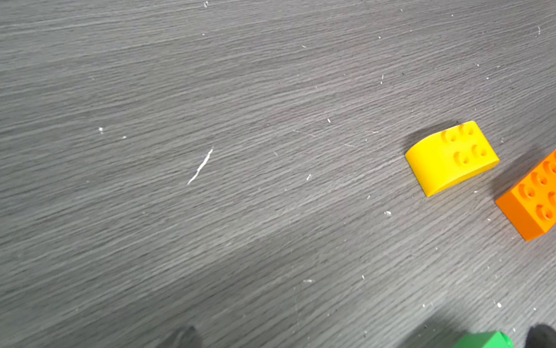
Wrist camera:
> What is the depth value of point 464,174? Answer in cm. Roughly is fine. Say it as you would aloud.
Twenty centimetres
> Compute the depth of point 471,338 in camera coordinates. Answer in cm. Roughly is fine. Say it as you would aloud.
Sixteen centimetres
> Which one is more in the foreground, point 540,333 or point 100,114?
Point 540,333
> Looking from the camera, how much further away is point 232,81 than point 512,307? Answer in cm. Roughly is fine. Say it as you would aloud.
Six centimetres
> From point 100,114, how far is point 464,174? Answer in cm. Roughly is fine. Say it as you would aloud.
Twenty-two centimetres
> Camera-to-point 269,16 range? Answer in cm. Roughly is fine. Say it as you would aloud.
Twenty-seven centimetres
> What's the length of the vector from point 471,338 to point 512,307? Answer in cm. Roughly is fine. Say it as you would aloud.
Five centimetres
